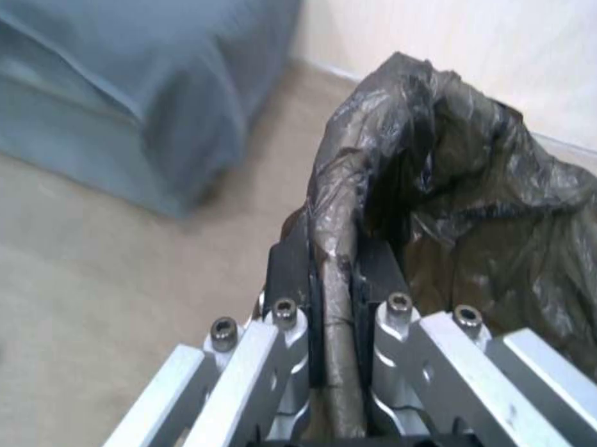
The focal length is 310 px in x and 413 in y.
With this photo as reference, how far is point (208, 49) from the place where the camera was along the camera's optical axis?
48.6 centimetres

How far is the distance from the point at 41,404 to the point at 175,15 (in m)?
0.455

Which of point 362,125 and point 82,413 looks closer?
point 362,125

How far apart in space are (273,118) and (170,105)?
53.4 centimetres

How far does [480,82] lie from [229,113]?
3.246ft

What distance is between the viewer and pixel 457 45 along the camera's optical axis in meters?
1.085

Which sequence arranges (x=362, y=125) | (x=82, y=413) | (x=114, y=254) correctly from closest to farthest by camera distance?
(x=362, y=125)
(x=82, y=413)
(x=114, y=254)

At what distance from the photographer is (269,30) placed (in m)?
0.721

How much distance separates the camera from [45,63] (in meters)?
0.473

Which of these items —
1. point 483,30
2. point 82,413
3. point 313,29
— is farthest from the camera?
point 313,29

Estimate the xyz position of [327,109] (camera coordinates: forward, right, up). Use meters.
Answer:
(1.049, 0.094, 0.285)

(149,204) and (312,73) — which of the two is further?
(312,73)

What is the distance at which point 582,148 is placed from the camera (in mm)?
1137

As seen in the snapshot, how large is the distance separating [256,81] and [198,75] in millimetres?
228

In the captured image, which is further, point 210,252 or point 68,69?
point 210,252

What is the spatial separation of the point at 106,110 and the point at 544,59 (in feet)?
4.170

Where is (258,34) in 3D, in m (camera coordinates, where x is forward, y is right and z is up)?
(0.652, -0.083, 0.294)

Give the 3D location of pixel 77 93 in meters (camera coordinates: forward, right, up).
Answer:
(0.479, -0.340, 0.150)

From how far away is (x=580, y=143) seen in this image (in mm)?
1134

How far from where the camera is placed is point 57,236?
1.924 feet

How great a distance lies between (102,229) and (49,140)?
178mm

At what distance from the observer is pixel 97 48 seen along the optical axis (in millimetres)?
435

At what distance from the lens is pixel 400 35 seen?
1117 millimetres
